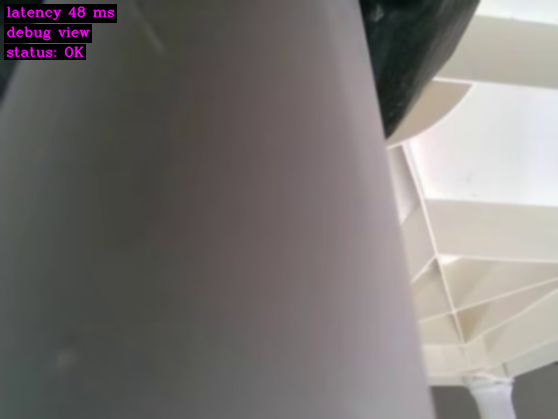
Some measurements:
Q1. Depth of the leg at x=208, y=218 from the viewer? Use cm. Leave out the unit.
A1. 4.6

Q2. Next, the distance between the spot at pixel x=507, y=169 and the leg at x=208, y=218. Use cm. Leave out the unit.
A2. 20.6

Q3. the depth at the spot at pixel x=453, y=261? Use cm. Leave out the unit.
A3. 27.6

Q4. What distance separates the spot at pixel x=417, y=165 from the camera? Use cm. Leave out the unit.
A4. 21.2

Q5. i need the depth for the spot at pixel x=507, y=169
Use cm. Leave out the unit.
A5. 21.7

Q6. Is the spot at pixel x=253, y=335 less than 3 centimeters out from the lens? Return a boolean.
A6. False

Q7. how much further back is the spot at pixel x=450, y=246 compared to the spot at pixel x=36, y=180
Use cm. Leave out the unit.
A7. 18.8

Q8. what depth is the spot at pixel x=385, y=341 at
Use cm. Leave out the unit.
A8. 4.7

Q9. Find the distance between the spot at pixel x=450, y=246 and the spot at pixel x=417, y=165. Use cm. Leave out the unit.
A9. 5.5

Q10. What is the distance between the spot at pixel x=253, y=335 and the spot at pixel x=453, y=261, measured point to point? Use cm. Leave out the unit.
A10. 25.8

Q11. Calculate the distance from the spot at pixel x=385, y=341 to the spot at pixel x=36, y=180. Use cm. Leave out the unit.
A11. 4.2

